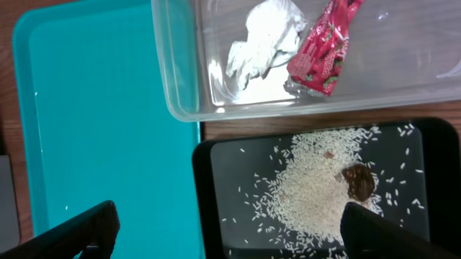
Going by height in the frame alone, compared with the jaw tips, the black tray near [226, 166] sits higher.
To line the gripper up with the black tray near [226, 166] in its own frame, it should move 0.4 cm to the left and 10.5 cm down.
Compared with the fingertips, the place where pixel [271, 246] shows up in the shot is lower.
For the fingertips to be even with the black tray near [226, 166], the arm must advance 19.1 cm.
